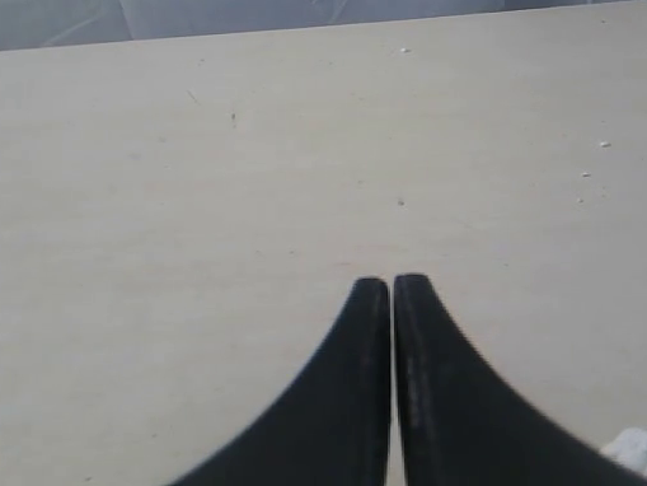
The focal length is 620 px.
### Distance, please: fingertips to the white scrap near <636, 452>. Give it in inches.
7.6

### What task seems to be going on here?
Unclear; perhaps approaching something on a tabletop

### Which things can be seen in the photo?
Dark gripper fingers, a pale speckled surface, part of a white object, a greyish strip beyond the surface

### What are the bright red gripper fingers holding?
The fingers are dark, not red, and nothing is visibly held.

